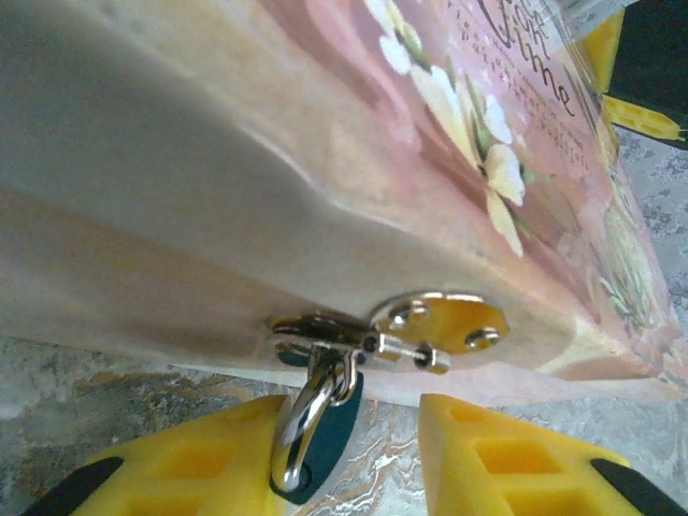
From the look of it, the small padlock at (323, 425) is 8cm from the camera.
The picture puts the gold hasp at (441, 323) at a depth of 7cm.
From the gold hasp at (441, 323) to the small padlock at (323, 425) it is 3cm.
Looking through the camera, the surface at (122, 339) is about 8cm away.
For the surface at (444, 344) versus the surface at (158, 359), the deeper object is the surface at (158, 359).
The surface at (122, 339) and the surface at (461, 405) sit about 7cm from each other.
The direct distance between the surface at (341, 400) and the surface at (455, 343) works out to 2cm.
